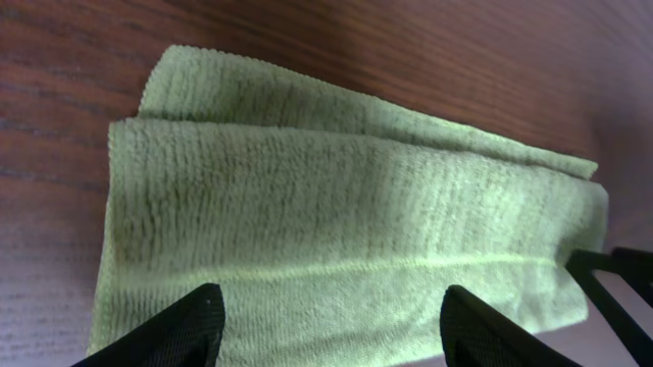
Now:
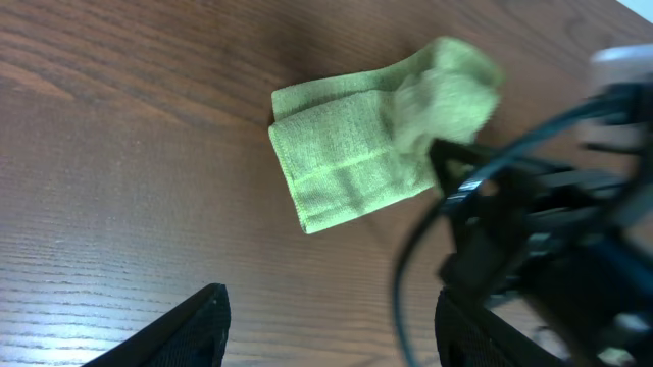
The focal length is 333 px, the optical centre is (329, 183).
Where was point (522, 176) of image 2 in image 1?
moved
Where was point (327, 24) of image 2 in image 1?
out of view
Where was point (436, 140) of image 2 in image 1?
moved
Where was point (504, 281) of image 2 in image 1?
moved
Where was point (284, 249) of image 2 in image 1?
out of view
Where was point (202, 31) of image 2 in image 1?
out of view
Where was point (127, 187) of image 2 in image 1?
out of view
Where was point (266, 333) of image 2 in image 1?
out of view
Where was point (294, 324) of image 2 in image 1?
out of view
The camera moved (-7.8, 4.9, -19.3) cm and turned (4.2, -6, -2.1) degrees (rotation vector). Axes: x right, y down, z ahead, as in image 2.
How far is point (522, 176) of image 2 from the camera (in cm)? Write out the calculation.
Match in image 1: it moved, so can't triangulate
Depth ~ 15.1 cm
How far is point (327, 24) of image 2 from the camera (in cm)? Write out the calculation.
Match in image 1: out of view, so can't triangulate
Depth ~ 31.6 cm
